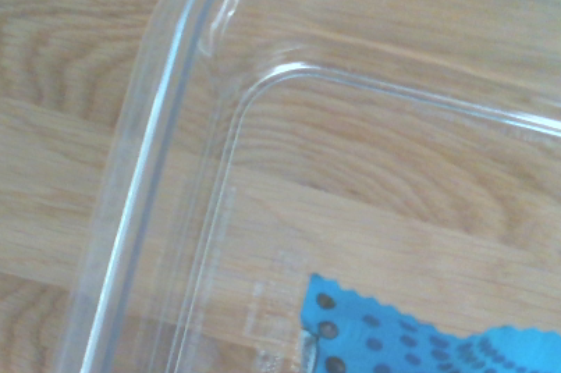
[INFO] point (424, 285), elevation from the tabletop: 0.0 centimeters.
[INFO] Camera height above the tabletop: 25.1 centimeters.
